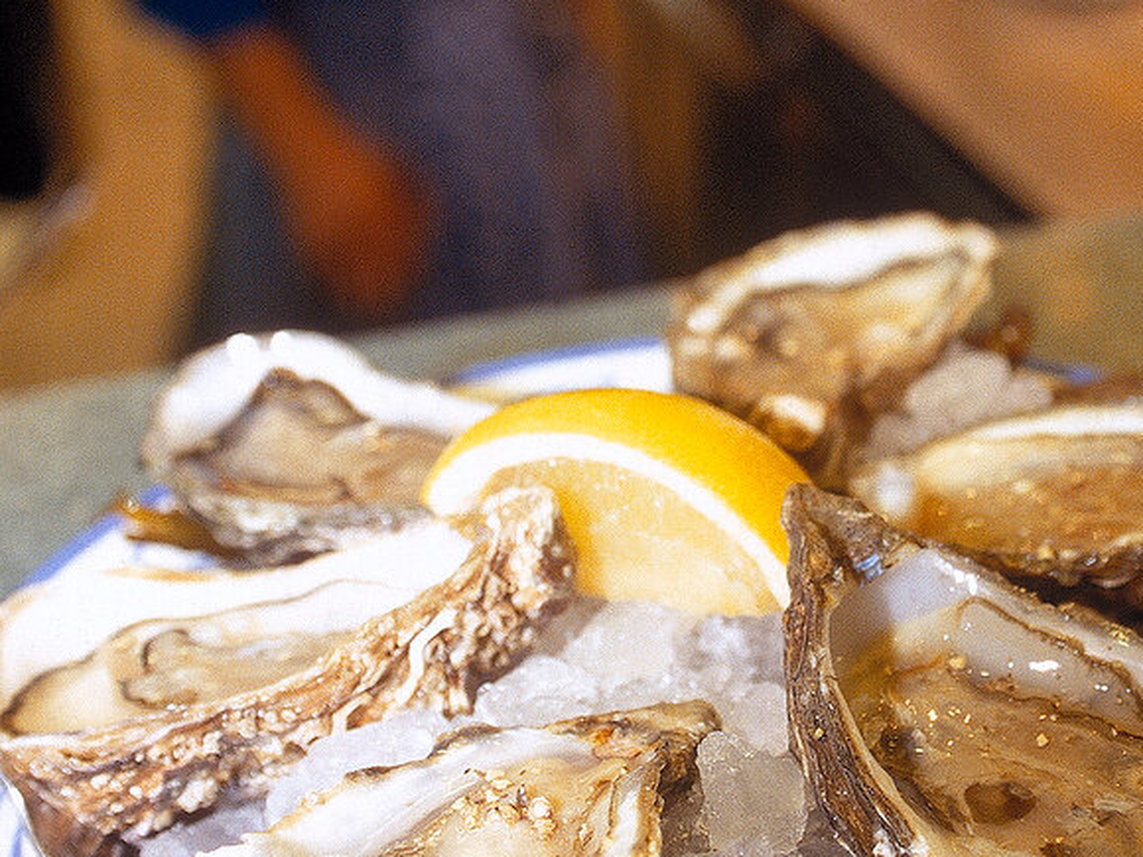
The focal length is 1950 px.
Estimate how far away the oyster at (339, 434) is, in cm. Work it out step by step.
Endpoints: (154, 412), (490, 412)
True span ≈ 12.2 cm
Span in the image = 490 − 154 = 336 px
Depth = focal length × true span ÷ span in the image = 1950 × 12.2 ÷ 336 = 70.8 cm
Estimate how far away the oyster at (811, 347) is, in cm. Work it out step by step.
Endpoints: (975, 224), (786, 449)
True span ≈ 11.5 cm
Span in the image = √((975 − 786)² + (449 − 224)²) = 294 px
Depth = focal length × true span ÷ span in the image = 1950 × 11.5 ÷ 294 = 76.3 cm
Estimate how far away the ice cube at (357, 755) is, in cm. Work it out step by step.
Endpoints: (265, 798), (446, 718)
True span ≈ 5.4 cm
Span in the image = √((446 − 265)² + (798 − 718)²) = 198 px
Depth = focal length × true span ÷ span in the image = 1950 × 5.4 ÷ 198 = 53.2 cm
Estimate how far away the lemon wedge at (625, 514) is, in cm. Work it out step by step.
Endpoints: (424, 487), (788, 548)
True span ≈ 11.2 cm
Span in the image = √((788 − 424)² + (548 − 487)²) = 369 px
Depth = focal length × true span ÷ span in the image = 1950 × 11.2 ÷ 369 = 59.2 cm
